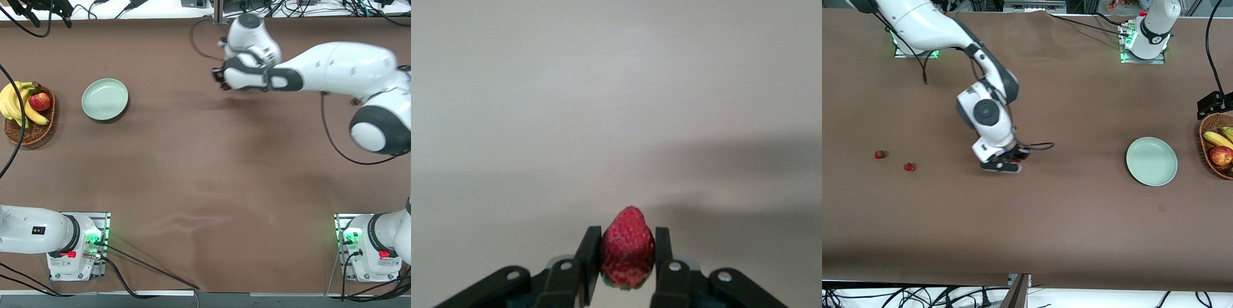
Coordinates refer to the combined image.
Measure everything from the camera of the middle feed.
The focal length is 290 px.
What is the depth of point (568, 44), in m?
0.227
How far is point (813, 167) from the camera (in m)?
0.208
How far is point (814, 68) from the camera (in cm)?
20.1
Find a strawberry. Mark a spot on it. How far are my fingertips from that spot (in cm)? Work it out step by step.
Where the fingertips would meet: pixel (629, 244), depth ≈ 16.4 cm
Strawberry: pixel (627, 248), depth ≈ 14.0 cm
Forward = object depth − fingertip depth = 14.0 − 16.4 = -2.4 cm
Right of the fingertips ≈ 0.1 cm
Down from the fingertips ≈ -0.6 cm
Straight-line distance = √(forward² + right² + down²) = √((-2.4)² + 0.1² + (-0.6)²) = 2.5 cm
